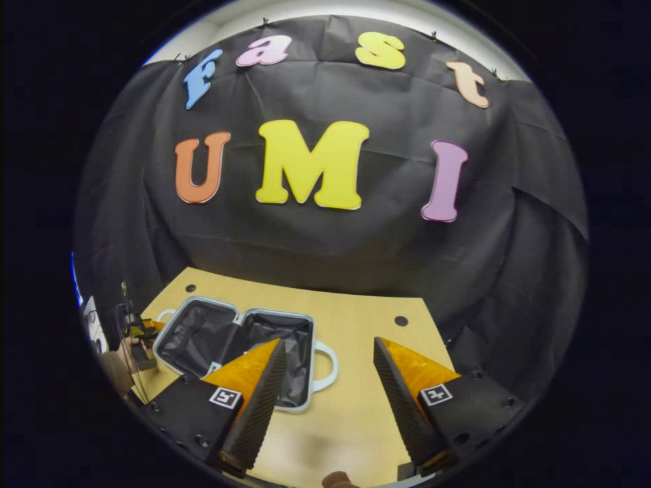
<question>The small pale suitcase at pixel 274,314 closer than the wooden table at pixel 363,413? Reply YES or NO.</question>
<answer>NO</answer>
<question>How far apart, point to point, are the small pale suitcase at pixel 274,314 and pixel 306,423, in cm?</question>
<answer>40.3 cm</answer>
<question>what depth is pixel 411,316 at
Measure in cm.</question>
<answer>77.4 cm</answer>
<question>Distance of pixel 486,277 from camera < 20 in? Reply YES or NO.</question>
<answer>NO</answer>
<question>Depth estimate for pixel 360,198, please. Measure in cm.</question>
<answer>73.7 cm</answer>
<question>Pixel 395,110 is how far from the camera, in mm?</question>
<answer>605 mm</answer>
